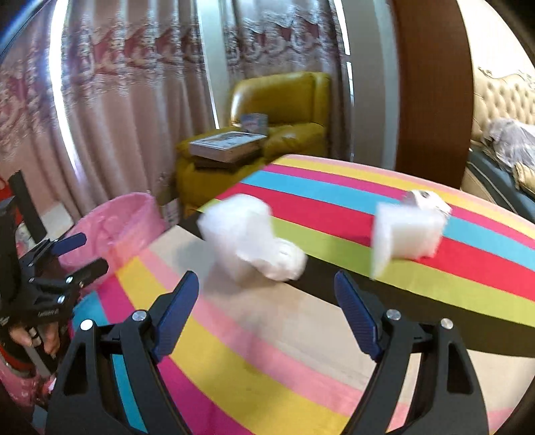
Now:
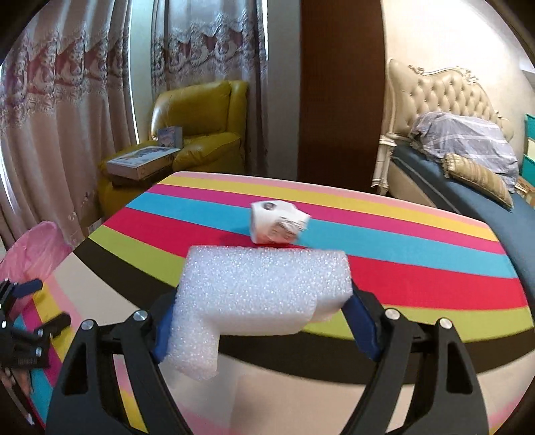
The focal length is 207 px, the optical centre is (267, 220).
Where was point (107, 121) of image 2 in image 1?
[185, 105]
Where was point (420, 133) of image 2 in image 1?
[493, 139]
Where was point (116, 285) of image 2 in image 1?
hidden
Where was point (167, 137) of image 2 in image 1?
[251, 123]
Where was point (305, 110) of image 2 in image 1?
[406, 108]
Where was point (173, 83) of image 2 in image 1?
[251, 72]
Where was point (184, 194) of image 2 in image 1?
[311, 177]
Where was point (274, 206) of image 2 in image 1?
[428, 195]
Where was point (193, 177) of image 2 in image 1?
[312, 161]
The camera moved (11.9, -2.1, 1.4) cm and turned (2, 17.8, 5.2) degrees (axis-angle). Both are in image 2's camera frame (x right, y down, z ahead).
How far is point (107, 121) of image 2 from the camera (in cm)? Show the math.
Same point in image 1: (185, 105)
Lens distortion: too large to triangulate
Depth by eye ≈ 104.2 cm
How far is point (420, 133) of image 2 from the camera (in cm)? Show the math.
Same point in image 1: (493, 139)
Lens distortion: too large to triangulate
Depth by eye ≈ 110.8 cm
